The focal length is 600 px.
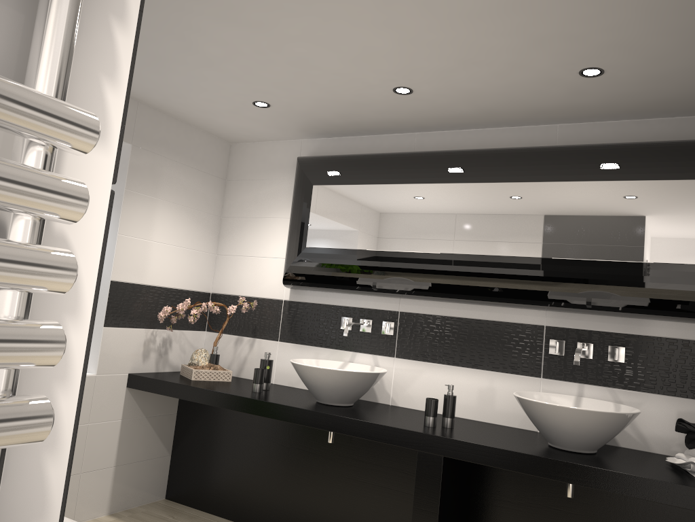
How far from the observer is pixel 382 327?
368 cm

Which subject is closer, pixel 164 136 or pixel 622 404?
pixel 622 404

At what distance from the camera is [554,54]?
2554 mm

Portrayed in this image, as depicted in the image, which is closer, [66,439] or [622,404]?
[66,439]

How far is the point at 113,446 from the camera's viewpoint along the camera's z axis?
3.66 meters

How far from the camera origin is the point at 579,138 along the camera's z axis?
130 inches

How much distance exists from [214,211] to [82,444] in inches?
68.9

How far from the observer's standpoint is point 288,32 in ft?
8.56

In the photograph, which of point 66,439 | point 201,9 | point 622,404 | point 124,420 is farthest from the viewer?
point 124,420

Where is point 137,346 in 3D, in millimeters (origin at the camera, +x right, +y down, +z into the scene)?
(-1328, 668, 3802)

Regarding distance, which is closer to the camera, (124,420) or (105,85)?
(105,85)

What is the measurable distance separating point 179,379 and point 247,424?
52cm

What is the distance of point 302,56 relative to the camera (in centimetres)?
284

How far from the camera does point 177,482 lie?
13.2ft

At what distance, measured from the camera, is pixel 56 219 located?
0.93 feet

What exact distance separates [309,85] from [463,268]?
1281mm

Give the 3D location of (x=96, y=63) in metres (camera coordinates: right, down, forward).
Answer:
(-0.15, -0.10, 0.35)

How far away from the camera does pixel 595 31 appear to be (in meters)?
2.33

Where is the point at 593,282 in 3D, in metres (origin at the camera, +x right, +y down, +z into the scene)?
(1.20, 0.20, 2.93)

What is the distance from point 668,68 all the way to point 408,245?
153 cm

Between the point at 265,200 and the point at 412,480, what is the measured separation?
6.90 ft

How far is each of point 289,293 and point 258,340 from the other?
0.39m

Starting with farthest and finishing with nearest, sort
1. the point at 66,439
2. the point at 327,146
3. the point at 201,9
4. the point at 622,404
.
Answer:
the point at 327,146, the point at 622,404, the point at 201,9, the point at 66,439
